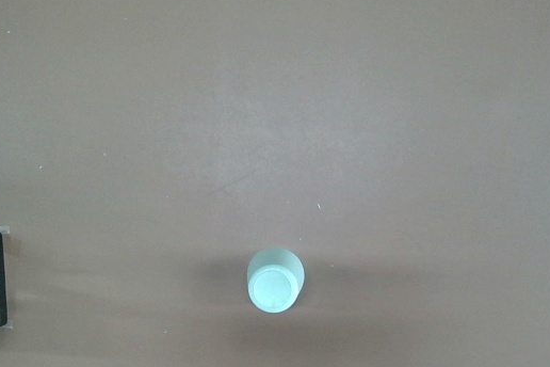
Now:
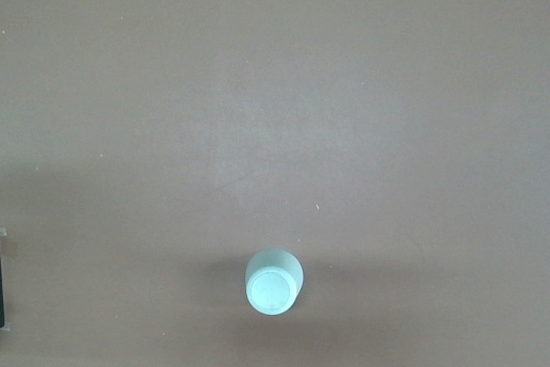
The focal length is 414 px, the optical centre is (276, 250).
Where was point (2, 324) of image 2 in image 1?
[5, 322]
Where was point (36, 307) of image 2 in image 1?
[39, 305]
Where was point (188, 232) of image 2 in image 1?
[190, 230]
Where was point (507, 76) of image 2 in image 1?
[507, 77]
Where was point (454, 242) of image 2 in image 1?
[454, 242]
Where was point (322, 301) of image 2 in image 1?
[323, 300]
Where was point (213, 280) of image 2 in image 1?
[215, 278]
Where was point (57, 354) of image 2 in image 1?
[59, 352]
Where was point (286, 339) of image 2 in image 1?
[287, 338]
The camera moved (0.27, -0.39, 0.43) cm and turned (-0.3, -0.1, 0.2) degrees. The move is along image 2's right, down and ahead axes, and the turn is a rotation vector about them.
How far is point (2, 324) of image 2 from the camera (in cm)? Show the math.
In image 1: (5, 322)
Lens distortion: small
Without the rotation = (5, 322) rotated by (0.3, 0.1, -0.2) degrees = (7, 321)
Parallax in x = 7 − 2 = 5 px, too small to triangulate
Depth ≈ 56.7 cm
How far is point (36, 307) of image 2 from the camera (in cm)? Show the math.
In image 1: (39, 305)
Lens distortion: small
Without the rotation = (39, 305) rotated by (0.3, 0.1, -0.2) degrees = (40, 304)
Parallax in x = 40 − 36 = 4 px, too small to triangulate
Depth ≈ 56.4 cm
